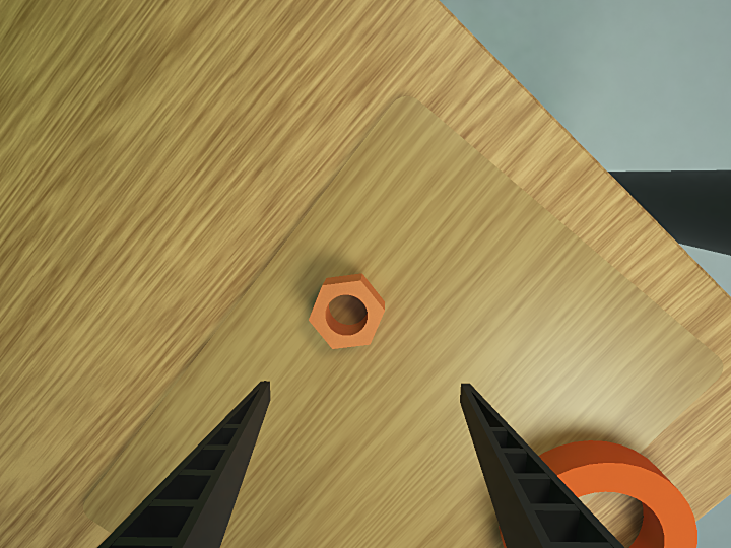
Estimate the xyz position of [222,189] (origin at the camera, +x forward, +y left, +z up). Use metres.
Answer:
(0.283, 0.085, 0.050)

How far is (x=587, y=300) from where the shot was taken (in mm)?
288

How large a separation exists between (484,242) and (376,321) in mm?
80

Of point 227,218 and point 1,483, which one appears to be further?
point 1,483

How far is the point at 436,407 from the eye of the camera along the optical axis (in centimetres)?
30.5

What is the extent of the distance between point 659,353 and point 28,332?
398 millimetres

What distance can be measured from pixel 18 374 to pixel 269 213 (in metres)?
0.200

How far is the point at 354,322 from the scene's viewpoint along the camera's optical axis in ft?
0.969

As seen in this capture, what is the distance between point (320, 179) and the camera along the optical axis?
0.280m

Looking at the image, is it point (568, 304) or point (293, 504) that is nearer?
point (568, 304)

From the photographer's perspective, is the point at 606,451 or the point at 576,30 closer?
the point at 606,451

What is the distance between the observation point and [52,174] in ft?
0.934

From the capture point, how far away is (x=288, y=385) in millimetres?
305

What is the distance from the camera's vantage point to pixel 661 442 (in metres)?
0.308

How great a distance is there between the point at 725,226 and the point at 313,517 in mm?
464

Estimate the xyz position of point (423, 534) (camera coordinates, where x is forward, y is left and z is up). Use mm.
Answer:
(325, -40, -178)

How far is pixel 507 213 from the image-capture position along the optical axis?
279mm
